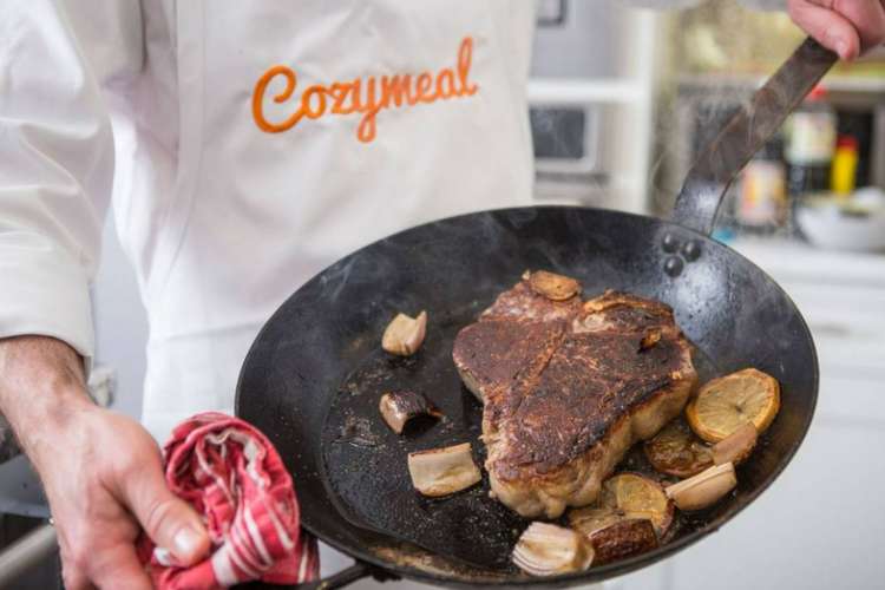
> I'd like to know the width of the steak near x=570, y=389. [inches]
5.6 in.
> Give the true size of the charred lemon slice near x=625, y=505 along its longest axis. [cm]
5.5 cm.
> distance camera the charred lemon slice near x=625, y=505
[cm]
70.5 cm.
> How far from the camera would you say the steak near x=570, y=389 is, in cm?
75.2 cm.
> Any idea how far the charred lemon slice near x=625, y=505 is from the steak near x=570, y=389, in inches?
3.2 in.
